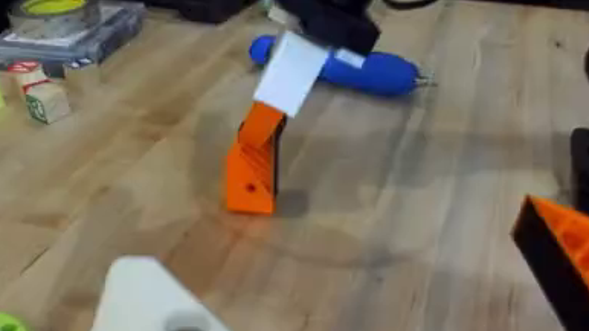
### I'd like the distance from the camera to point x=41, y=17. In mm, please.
671 mm

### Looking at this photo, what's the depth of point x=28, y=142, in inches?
21.5 in

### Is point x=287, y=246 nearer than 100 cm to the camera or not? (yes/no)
yes

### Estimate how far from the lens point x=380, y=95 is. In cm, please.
63.8 cm

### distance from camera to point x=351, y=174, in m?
0.508 m

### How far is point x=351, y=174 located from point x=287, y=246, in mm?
113 mm

